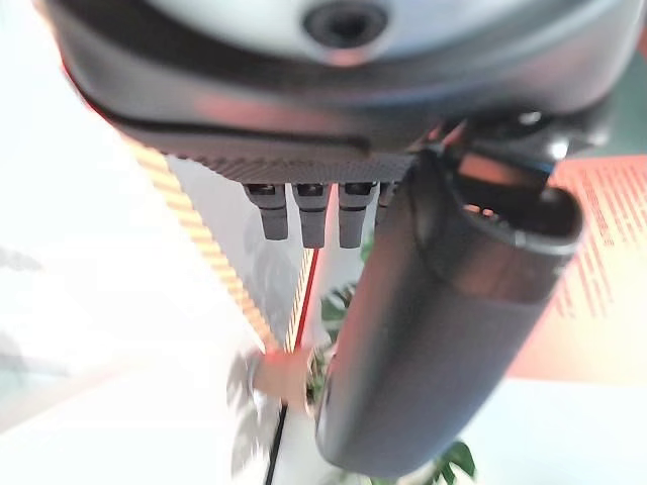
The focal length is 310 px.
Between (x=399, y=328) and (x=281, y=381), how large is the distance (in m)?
1.09

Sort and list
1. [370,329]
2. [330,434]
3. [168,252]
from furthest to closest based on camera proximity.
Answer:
[168,252], [330,434], [370,329]

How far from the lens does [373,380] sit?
0.240 feet

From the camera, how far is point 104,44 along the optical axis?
4.7cm

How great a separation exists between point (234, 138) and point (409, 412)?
7.3cm

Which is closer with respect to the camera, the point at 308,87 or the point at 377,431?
the point at 308,87

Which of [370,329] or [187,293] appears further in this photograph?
[187,293]

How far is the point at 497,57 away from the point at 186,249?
905mm

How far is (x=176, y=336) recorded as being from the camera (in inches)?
31.68

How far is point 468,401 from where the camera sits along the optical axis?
0.07 metres

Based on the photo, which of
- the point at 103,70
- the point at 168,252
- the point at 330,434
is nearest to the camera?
the point at 103,70

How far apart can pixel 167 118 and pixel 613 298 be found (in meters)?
1.45

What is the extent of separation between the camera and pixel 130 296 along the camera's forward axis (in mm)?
690

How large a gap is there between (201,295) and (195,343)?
0.13m

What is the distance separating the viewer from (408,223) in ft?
0.19

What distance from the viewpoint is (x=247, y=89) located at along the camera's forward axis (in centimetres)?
5.2

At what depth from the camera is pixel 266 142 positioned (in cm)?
6.6

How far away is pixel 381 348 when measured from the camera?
69 millimetres

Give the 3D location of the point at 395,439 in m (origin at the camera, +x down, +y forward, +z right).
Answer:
(0.046, 0.076, 0.014)

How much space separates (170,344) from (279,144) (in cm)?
86.8

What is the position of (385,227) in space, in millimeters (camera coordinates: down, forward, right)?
(-6, 66, 10)

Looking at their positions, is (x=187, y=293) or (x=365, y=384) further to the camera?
(x=187, y=293)

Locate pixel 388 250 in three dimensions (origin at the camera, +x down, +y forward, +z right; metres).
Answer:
(-0.001, 0.064, 0.011)
